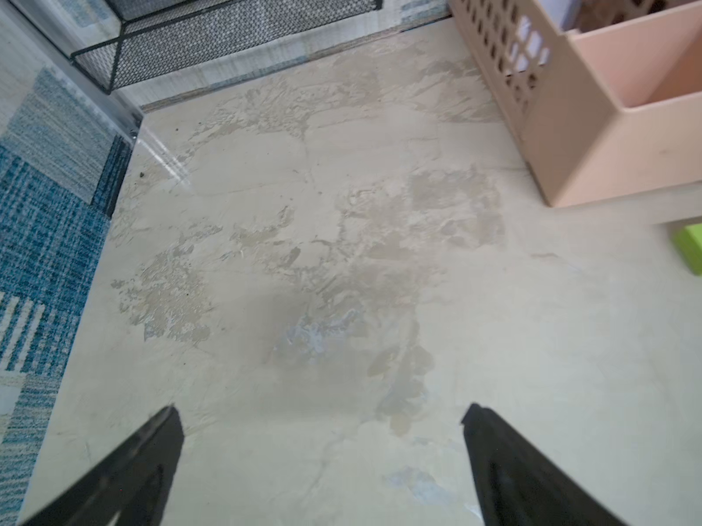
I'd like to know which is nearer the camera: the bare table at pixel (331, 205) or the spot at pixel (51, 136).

The bare table at pixel (331, 205)

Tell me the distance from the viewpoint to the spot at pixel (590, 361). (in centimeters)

20.2 centimeters

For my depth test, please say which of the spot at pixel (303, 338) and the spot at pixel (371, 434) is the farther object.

The spot at pixel (303, 338)

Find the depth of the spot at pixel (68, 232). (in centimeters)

33.7 centimeters

